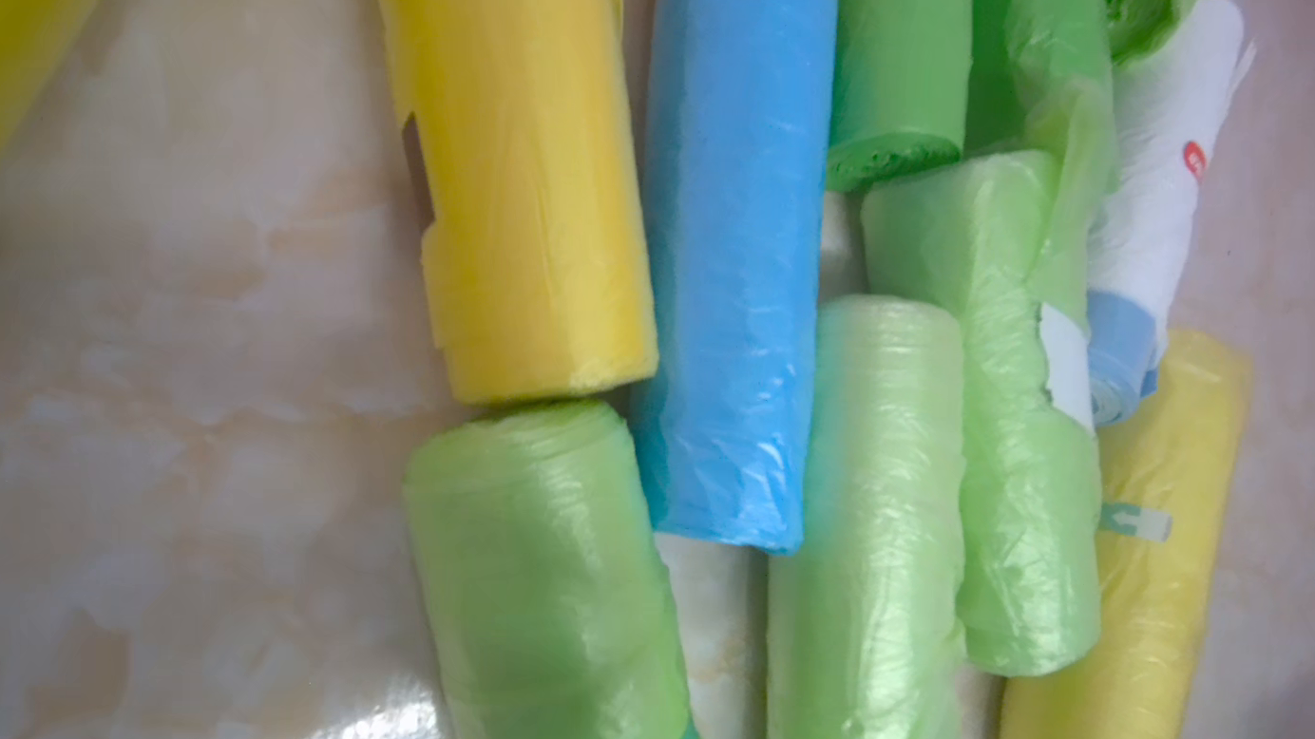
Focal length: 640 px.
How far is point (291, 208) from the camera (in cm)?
13.4
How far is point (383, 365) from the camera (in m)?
0.14
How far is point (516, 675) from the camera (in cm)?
11.9
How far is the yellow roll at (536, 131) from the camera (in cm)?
12.2
